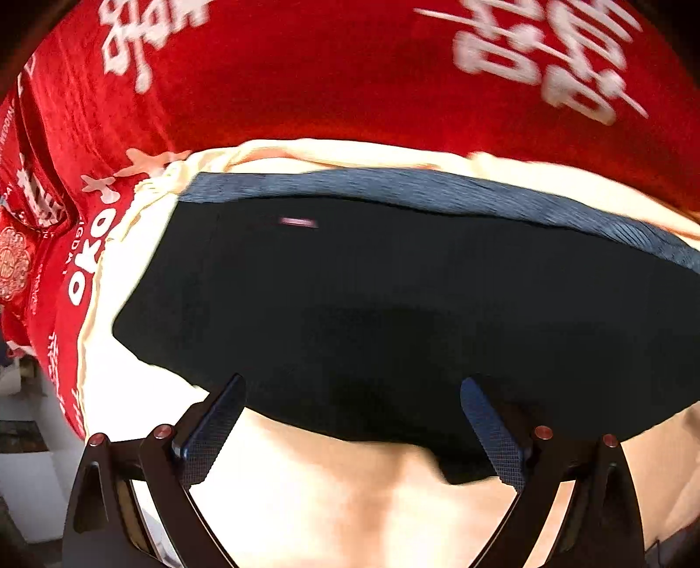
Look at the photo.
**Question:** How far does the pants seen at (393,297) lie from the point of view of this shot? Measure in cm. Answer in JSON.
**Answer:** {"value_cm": 16.5}

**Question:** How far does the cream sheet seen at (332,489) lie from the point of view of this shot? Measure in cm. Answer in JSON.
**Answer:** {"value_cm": 13.4}

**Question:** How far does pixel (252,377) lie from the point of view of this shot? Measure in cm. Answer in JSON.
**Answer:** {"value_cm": 16.0}

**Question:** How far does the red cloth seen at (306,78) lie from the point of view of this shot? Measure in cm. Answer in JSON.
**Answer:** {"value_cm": 15.8}

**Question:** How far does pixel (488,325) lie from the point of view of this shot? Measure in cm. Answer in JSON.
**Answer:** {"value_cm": 15.2}

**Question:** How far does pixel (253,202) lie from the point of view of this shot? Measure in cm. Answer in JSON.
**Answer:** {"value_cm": 19.8}

